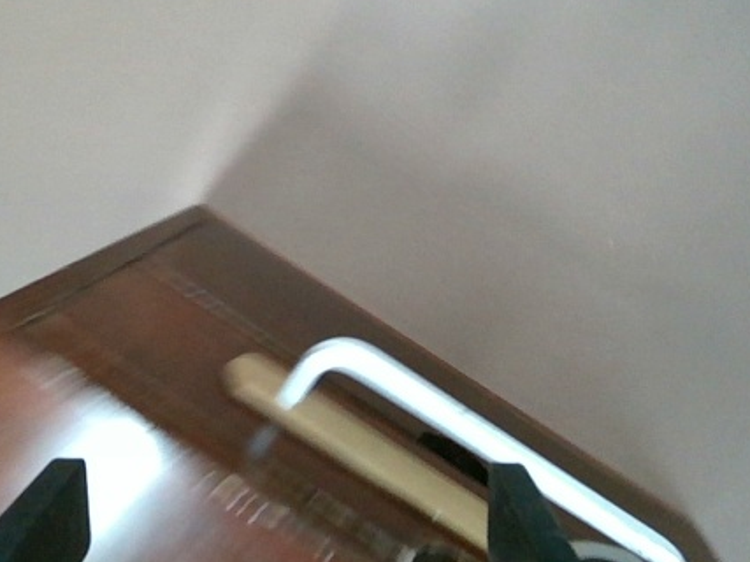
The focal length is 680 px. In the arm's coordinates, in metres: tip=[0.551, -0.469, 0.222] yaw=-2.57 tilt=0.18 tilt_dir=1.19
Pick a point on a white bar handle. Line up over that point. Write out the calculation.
White bar handle: at (466, 427)
Where the gripper would land: (370, 272)
Offset right in the image ≈ 0.047 m
Offset up in the image ≈ -0.019 m
Image right, in the arm's axes = (cos(yaw), sin(yaw)) = (cos(-2.57), sin(-2.57)) = (-0.841, -0.541)
Image up, in the arm's axes = (-sin(yaw), cos(yaw)) = (0.541, -0.841)
Move = offset right * image right + offset up * image up = 0.047 * (-0.841, -0.541) + (-0.019) * (0.541, -0.841) = (-0.050, -0.009) m
New position = tip + move = (0.551, -0.469) + (-0.050, -0.009) = (0.501, -0.478) m
Distance to move = sqrt((-0.050)^2 + (-0.009)^2) = 0.051 m
Already lined up (within 0.02 m)? 0.051 >= 0.02, so no
